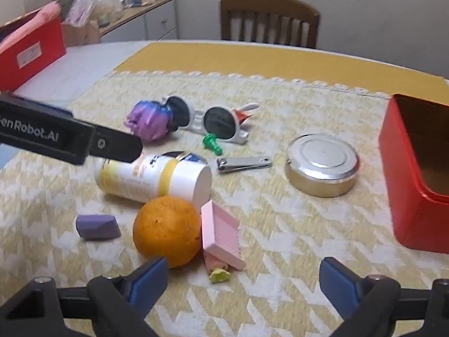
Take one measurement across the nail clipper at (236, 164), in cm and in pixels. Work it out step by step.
Real span ≈ 5.8 cm
Opposite edges: (217, 166), (272, 161)
Span in pixels = √((272 − 217)² + (166 − 161)²) = 55 px
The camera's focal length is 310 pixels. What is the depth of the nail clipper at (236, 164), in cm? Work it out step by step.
Depth = focal length × real span / span in pixels = 310 × 5.8 / 55 = 32.7 cm
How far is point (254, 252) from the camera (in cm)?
24.8
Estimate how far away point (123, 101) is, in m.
0.440
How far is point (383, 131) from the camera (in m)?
0.340
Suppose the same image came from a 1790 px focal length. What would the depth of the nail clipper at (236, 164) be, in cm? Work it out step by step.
Depth = focal length × real span / span in pixels = 1790 × 5.8 / 55 = 188.8 cm
